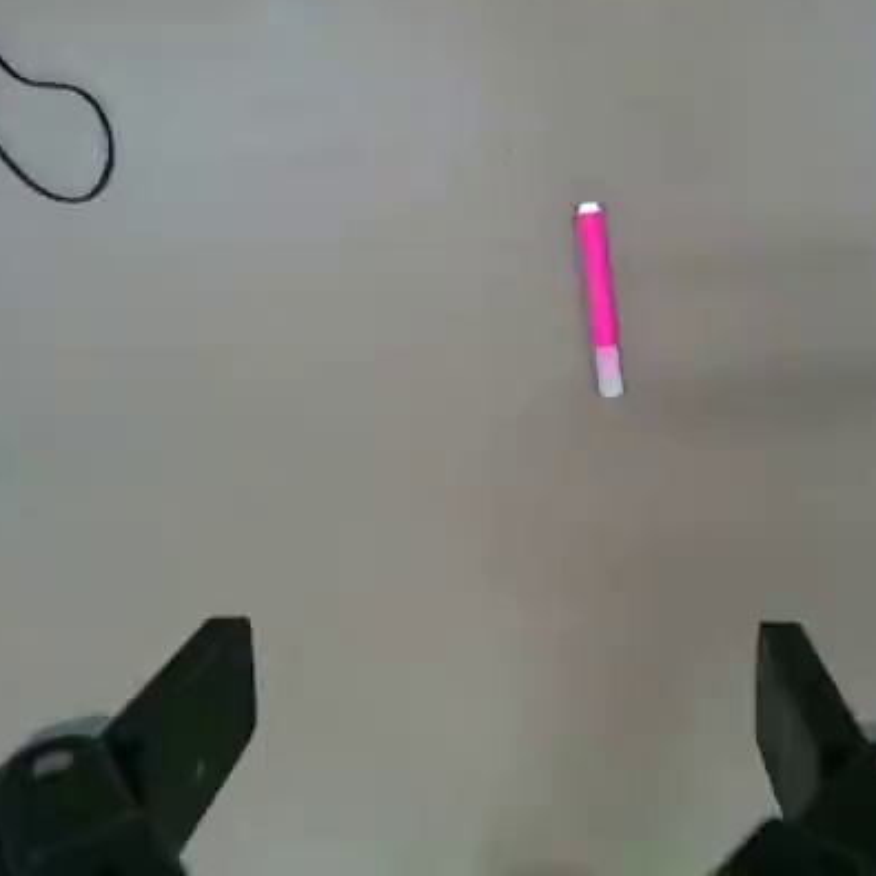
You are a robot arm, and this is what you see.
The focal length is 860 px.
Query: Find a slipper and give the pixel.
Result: I can't answer that: there isn't a slipper in the photo.
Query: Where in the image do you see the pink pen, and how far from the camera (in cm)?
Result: (x=599, y=293), 58.2 cm
